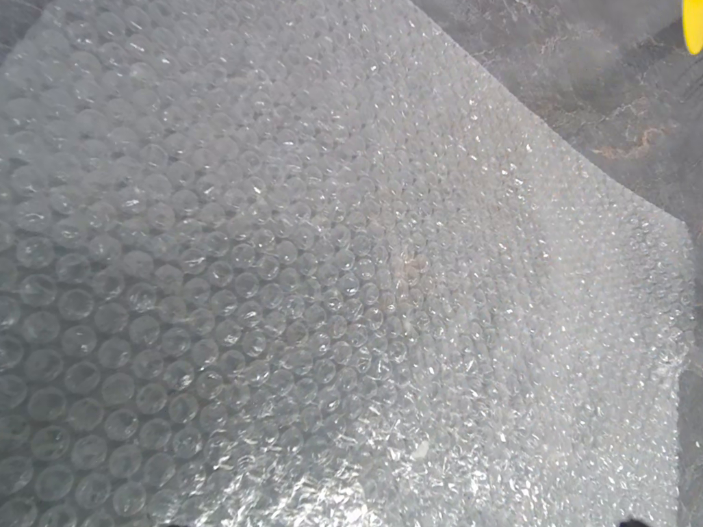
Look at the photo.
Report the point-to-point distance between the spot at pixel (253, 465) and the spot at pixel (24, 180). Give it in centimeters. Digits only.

11.2

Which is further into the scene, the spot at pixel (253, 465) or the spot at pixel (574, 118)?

spot at pixel (574, 118)

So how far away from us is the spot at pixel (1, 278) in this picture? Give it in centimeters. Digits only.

14.3

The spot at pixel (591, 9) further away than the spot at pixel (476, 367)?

Yes.

